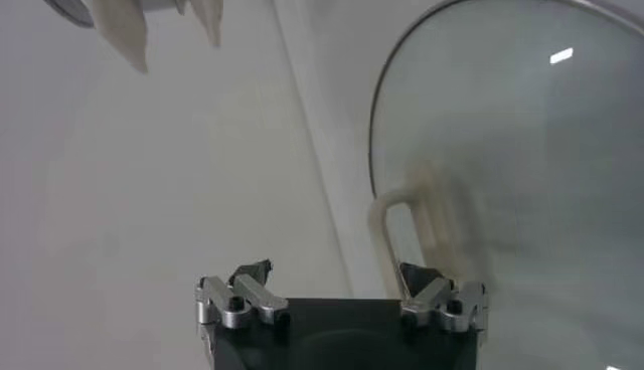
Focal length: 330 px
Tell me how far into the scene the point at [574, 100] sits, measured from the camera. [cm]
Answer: The point at [574, 100] is at a depth of 16.0 cm.
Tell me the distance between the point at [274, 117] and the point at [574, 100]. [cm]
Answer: The 3D distance between the point at [274, 117] and the point at [574, 100] comes to 44.2 cm.
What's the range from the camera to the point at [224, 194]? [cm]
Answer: From the viewpoint of this photo, the point at [224, 194] is 53.4 cm away.
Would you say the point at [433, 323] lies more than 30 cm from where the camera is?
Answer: no
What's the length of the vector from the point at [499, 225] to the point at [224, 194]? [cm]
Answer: The point at [224, 194] lies at a distance from the point at [499, 225] of about 41.5 cm.
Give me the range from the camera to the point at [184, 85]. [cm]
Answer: Relative to the camera, the point at [184, 85] sits at a depth of 51.7 cm.
